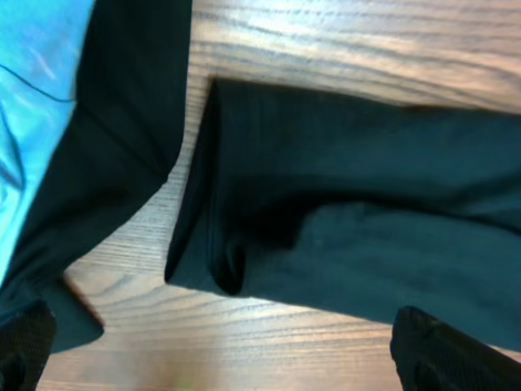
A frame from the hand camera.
Q: In this photo, is the black garment at column 371, row 207 on the right or the left side of the gripper?
A: right
Q: gripper goes 8 in forward, fingertips past the black garment at column 371, row 207? (Y/N)
A: Y
